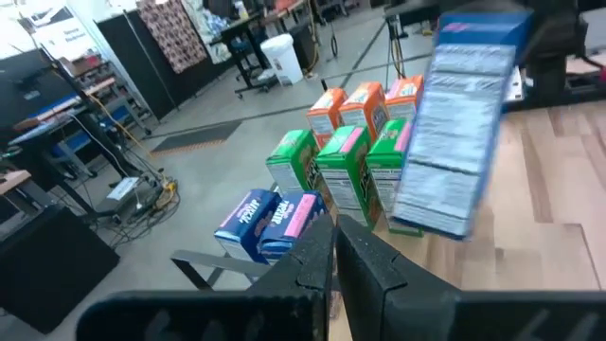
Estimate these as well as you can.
Comparing the point at (535, 25) and the point at (118, 120), the smaller distance from the camera belongs to the point at (535, 25).
From where the picture was taken, the point at (356, 77) is about 3.6 m away.
Weighing the point at (209, 111) against the point at (151, 250) for camera distance, the nearer is the point at (151, 250).
The point at (7, 125) and the point at (118, 120) are 2.2 m apart.
Measured from the camera, the farther of the point at (7, 125) and the point at (76, 207) is the point at (76, 207).
